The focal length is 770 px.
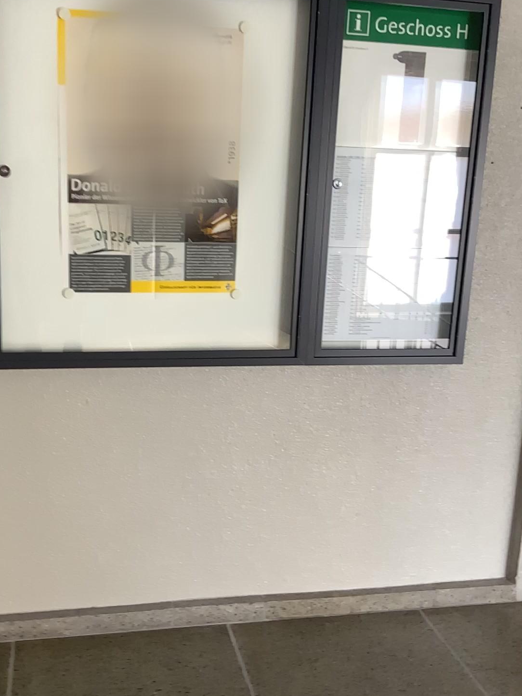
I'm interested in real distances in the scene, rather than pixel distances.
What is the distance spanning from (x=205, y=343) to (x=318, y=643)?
1.02 m

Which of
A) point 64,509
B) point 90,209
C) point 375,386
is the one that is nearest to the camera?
point 90,209

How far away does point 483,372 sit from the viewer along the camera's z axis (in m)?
2.65

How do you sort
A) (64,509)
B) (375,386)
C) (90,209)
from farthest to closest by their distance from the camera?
(375,386) → (64,509) → (90,209)

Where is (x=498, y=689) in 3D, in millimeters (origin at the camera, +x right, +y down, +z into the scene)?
(694, 1001, 2315)

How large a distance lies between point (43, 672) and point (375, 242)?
5.37 ft

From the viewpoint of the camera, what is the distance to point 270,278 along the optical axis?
94.0 inches

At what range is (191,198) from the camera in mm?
2257

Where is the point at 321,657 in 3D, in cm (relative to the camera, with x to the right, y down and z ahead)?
(19, 95, 241)

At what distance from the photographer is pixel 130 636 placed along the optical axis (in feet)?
8.06

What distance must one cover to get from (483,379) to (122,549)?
4.34 feet

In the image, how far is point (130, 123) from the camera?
217cm

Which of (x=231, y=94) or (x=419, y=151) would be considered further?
(x=419, y=151)

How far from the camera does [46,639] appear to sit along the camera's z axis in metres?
2.41

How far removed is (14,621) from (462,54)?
224cm

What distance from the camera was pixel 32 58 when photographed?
207 centimetres

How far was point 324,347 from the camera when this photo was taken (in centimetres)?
246

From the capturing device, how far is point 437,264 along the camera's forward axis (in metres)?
2.50

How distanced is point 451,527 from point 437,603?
0.27 m

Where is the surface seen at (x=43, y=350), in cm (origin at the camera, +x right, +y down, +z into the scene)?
(-64, 1, 226)

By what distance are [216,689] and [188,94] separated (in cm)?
171

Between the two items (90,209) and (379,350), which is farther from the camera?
(379,350)

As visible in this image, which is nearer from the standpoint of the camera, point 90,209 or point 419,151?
point 90,209
